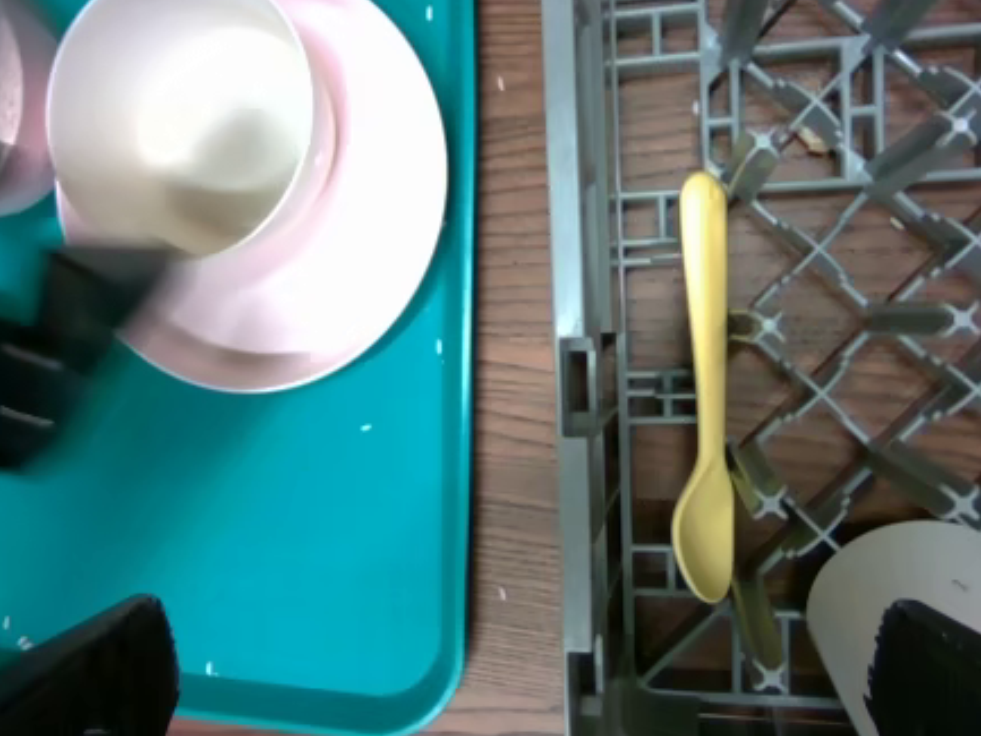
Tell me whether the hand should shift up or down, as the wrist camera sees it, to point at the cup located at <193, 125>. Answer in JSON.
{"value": "up"}
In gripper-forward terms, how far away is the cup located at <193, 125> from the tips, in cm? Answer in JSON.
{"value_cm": 28.2}
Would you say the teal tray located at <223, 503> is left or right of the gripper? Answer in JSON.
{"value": "left"}
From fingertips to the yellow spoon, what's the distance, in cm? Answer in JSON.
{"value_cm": 18.0}
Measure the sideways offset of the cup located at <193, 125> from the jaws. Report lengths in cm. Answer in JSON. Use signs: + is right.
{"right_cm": -15.4}
